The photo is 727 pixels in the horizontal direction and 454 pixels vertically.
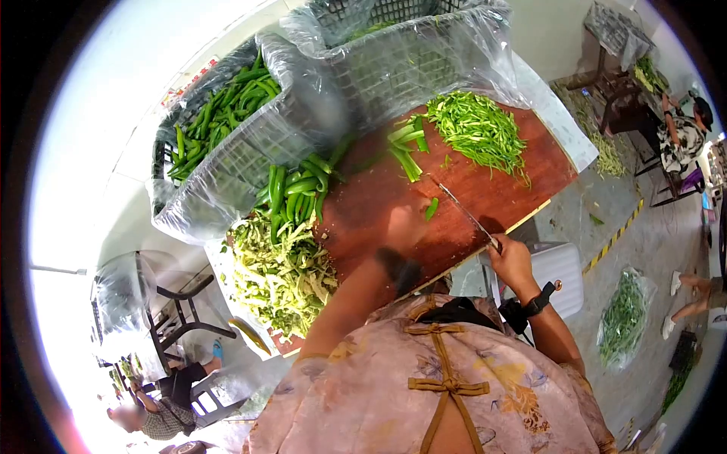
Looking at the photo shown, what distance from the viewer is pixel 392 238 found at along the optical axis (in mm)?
438

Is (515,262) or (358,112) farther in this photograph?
(358,112)

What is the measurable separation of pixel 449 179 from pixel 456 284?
778 millimetres

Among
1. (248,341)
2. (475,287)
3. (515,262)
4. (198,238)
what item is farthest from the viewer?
(475,287)

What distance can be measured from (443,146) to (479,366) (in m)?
0.497

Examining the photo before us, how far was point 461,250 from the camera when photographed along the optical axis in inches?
20.33

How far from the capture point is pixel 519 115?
0.513 metres

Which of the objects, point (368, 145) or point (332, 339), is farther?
point (368, 145)

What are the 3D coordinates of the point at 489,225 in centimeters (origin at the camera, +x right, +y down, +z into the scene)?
(24.5, -3.5, 50.6)

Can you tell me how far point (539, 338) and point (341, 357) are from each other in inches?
12.66

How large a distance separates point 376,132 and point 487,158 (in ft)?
0.938

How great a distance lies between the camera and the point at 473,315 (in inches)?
14.52

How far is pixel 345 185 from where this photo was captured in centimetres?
54.9

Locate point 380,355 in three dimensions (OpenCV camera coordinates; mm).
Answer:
(-4, 125, 229)

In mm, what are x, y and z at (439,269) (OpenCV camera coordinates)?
(127, 66, 525)

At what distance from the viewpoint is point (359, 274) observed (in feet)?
1.272

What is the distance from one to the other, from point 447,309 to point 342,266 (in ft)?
0.913

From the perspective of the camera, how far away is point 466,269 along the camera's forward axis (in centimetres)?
124.8

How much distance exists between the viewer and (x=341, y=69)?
0.333 m

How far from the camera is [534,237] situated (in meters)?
1.155

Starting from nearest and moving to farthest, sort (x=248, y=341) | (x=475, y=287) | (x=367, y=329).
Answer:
(x=367, y=329) < (x=248, y=341) < (x=475, y=287)

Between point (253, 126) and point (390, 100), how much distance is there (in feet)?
1.125

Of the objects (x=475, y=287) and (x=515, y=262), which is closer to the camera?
(x=515, y=262)
